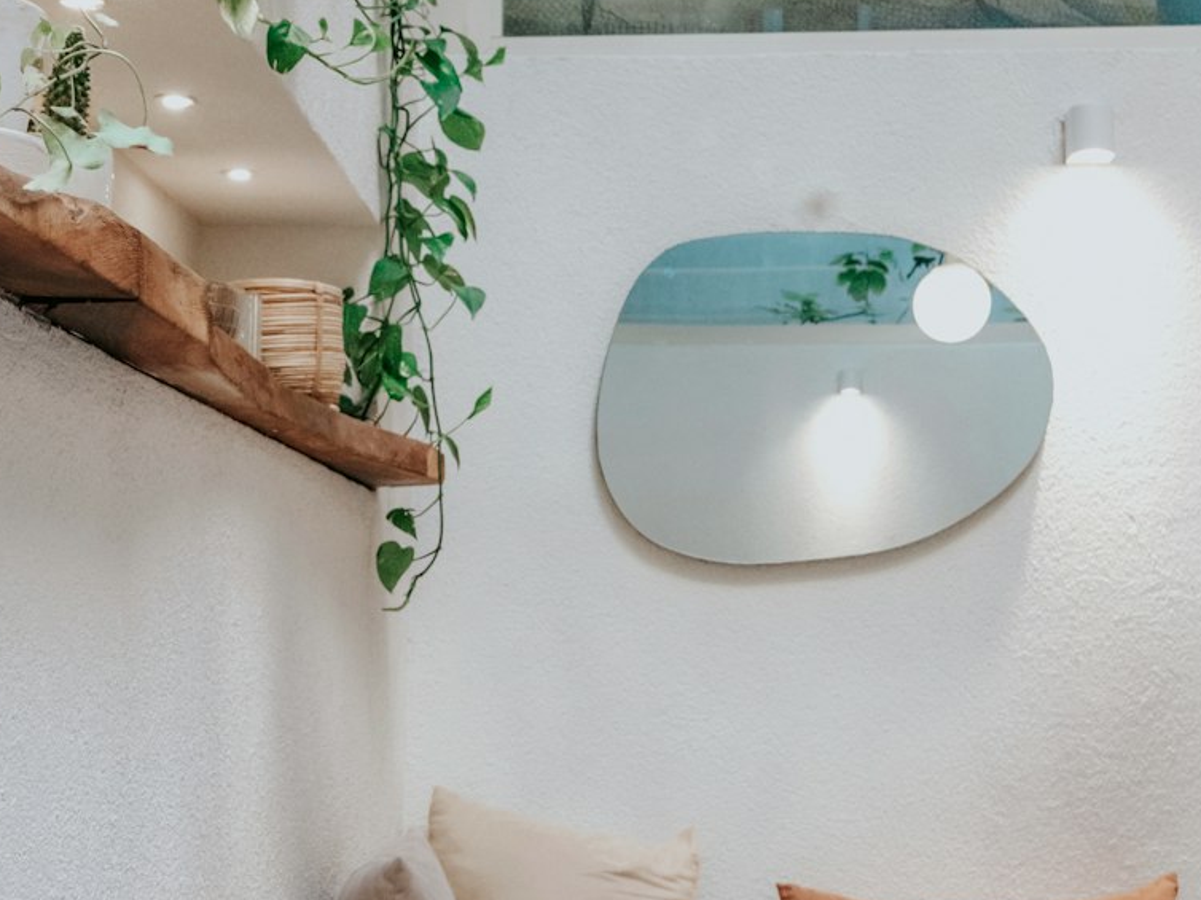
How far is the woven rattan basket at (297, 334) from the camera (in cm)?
253.1
